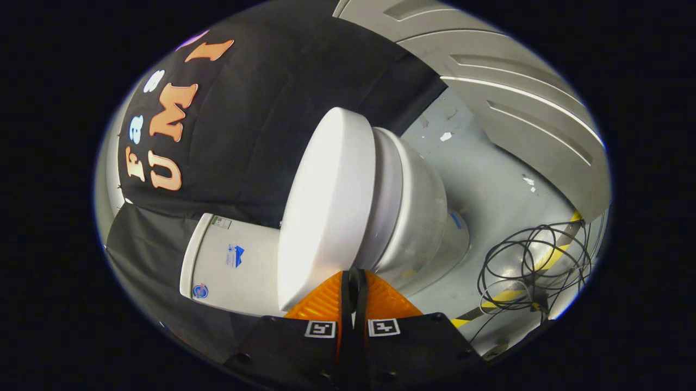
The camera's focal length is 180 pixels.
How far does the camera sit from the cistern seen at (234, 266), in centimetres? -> approximately 37.9 cm
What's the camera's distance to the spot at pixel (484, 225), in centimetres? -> approximately 28.7 cm
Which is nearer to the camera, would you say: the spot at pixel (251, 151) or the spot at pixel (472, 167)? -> the spot at pixel (472, 167)
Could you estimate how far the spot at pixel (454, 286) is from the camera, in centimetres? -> approximately 28.8 cm
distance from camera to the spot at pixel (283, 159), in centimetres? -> approximately 85.4 cm
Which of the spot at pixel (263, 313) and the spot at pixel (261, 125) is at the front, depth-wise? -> the spot at pixel (263, 313)
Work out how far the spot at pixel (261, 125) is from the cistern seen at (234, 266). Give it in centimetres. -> approximately 69.3 cm
